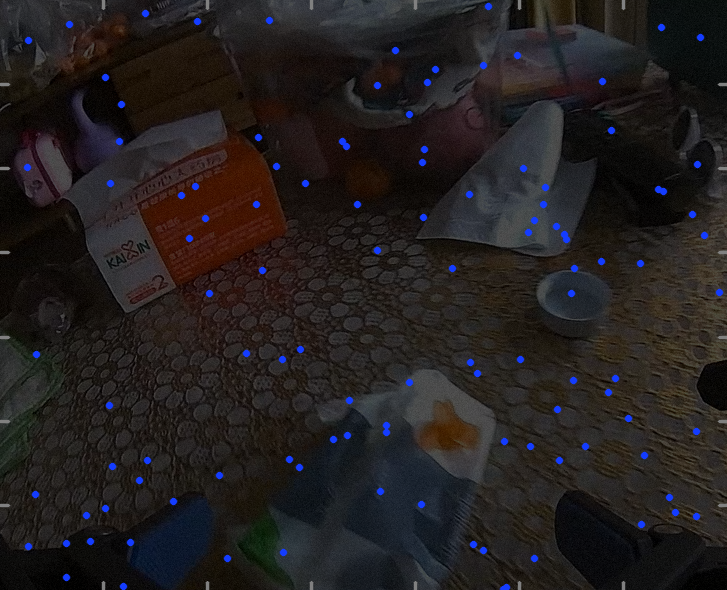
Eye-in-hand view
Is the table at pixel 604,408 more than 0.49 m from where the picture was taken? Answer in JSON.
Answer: {"estimate": false}
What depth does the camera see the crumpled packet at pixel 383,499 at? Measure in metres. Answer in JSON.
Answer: {"estimate_m": 0.178}
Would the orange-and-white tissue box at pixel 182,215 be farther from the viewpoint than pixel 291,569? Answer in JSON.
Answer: {"estimate": true}
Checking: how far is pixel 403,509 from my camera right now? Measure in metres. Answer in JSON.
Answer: {"estimate_m": 0.183}
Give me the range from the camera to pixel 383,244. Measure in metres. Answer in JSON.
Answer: {"estimate_m": 0.357}
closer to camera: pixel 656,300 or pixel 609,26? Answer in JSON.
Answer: {"estimate": "pixel 656,300"}
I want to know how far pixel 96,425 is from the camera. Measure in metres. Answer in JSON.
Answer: {"estimate_m": 0.286}
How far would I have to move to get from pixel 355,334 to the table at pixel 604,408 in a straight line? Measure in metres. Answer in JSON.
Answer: {"estimate_m": 0.140}
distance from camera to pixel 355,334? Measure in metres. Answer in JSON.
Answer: {"estimate_m": 0.300}
